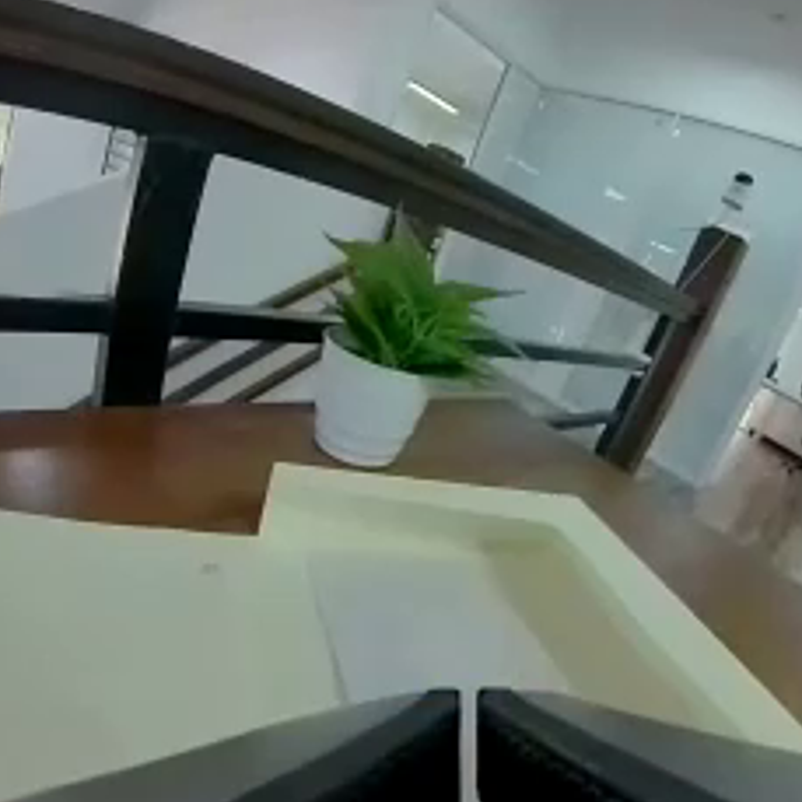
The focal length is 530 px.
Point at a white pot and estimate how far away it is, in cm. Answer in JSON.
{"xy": [365, 408], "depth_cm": 42.1}
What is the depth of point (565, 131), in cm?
388.5
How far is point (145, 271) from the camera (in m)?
0.411
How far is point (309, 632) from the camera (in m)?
0.266
